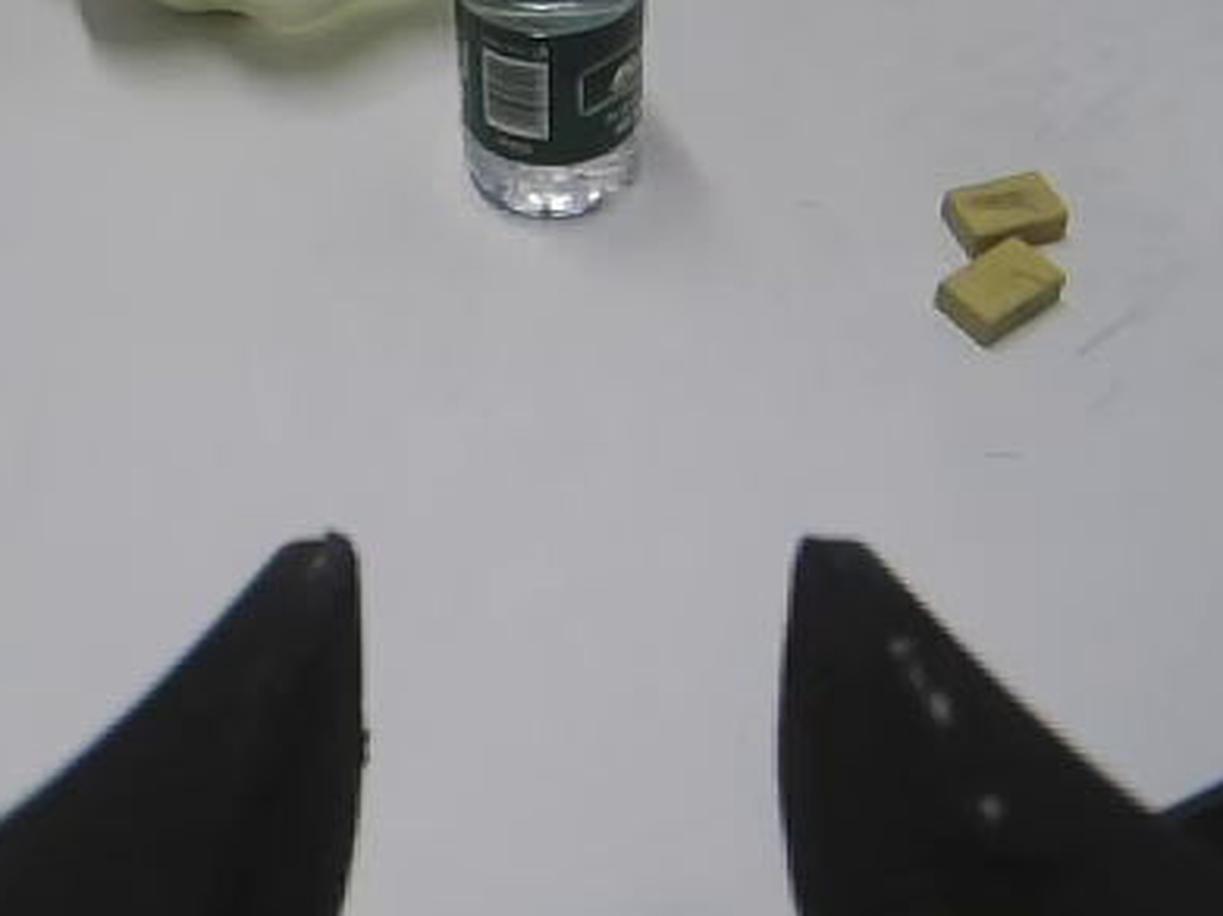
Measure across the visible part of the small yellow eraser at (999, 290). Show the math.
Physical span ≈ 3.4 cm
Opposite edges: (953, 320), (1046, 261)
Span in pixels = √((1046 − 953)² + (320 − 261)²) = 110 px
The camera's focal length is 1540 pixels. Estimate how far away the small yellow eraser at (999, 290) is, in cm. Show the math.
Depth = focal length × physical span / span in pixels = 1540 × 3.4 / 110 = 47.6 cm
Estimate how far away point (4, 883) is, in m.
0.073
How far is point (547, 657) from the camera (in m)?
0.387
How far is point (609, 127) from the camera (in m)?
0.470
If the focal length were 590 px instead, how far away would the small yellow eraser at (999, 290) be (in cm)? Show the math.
Depth = focal length × physical span / span in pixels = 590 × 3.4 / 110 = 18.2 cm
